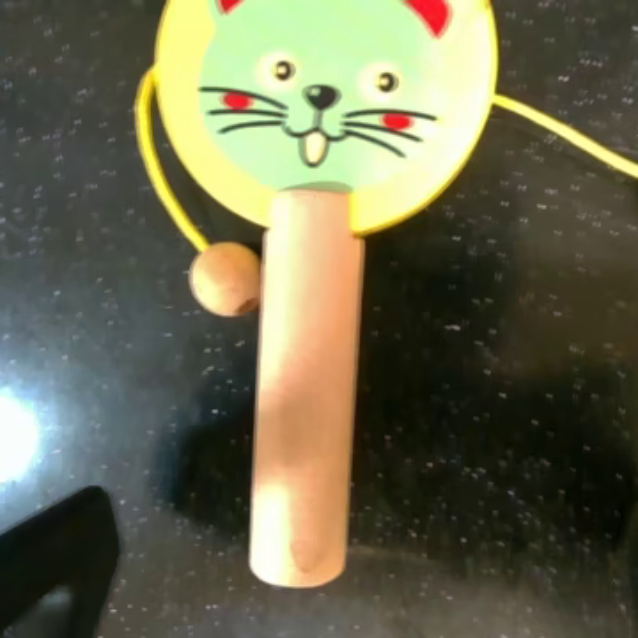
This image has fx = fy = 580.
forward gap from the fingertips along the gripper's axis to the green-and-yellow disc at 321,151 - 0.013 meters.
